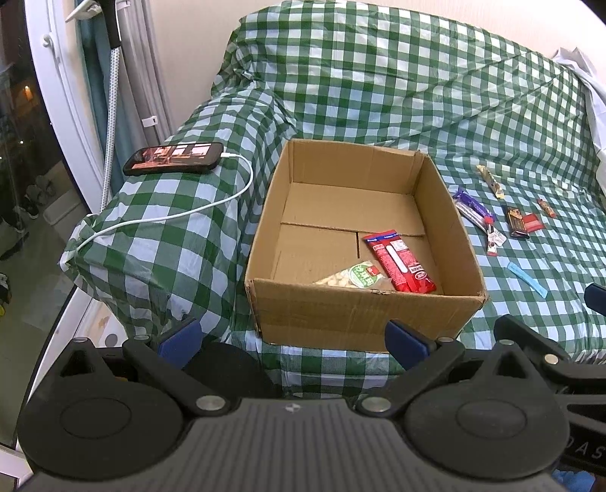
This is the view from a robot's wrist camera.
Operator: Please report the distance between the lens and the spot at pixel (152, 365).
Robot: 72 mm.
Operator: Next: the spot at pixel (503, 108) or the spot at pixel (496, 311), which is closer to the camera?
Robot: The spot at pixel (496, 311).
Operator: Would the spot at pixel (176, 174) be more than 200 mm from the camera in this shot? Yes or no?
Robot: Yes.
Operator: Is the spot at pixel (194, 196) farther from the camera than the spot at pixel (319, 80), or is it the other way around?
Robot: The spot at pixel (319, 80).
